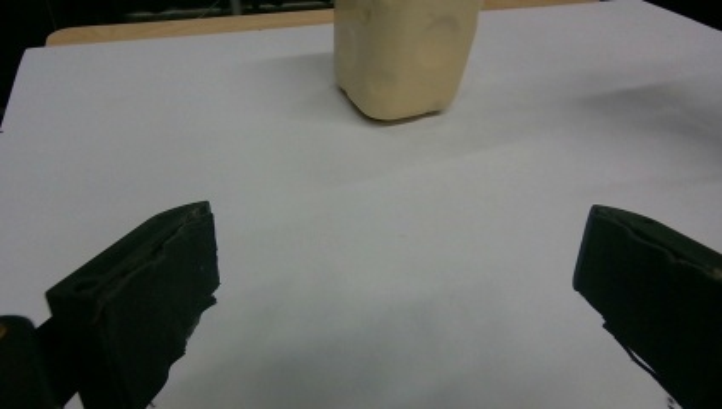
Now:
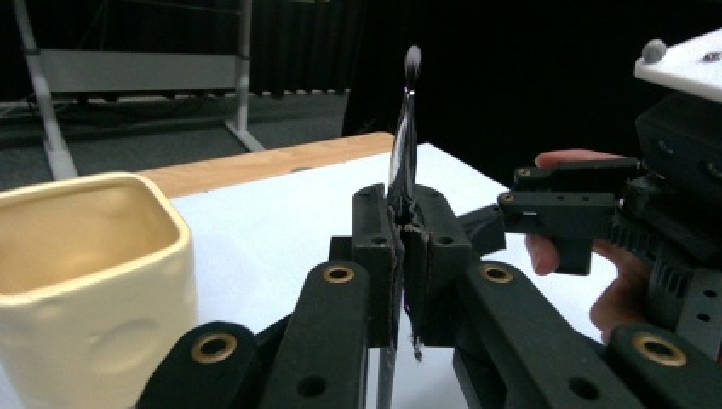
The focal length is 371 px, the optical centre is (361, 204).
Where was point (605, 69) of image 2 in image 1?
out of view
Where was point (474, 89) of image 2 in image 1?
out of view
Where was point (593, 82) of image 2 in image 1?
out of view
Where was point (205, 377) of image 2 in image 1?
on the gripper
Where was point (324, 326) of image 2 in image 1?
on the gripper
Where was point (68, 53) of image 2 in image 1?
out of view
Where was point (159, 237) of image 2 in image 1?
out of view
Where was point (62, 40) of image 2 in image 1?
out of view
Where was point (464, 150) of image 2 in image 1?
hidden
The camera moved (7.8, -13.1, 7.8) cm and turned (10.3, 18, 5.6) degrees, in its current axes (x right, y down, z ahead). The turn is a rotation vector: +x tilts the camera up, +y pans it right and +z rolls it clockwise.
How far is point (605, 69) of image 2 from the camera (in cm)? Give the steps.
Same point in image 1: out of view, so can't triangulate
Depth ≈ 86.5 cm
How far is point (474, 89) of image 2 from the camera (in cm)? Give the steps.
Same point in image 1: out of view, so can't triangulate
Depth ≈ 118.4 cm
